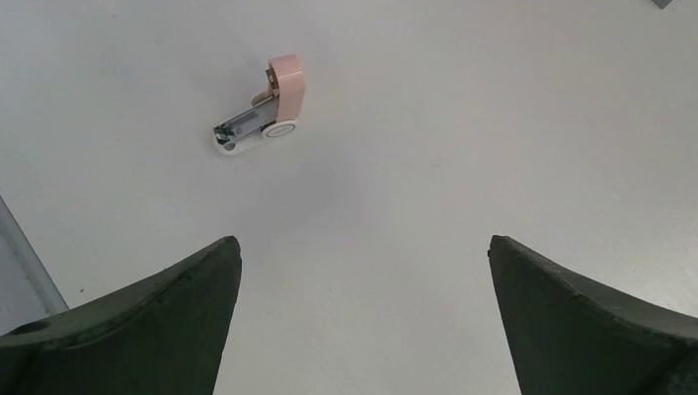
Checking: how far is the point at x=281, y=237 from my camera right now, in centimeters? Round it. 31
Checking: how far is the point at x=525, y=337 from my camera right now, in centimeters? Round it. 11
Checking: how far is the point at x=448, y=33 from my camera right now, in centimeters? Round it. 28
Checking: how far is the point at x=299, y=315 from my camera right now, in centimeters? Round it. 31
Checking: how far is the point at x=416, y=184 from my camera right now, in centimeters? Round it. 29
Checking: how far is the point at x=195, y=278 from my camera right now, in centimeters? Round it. 11
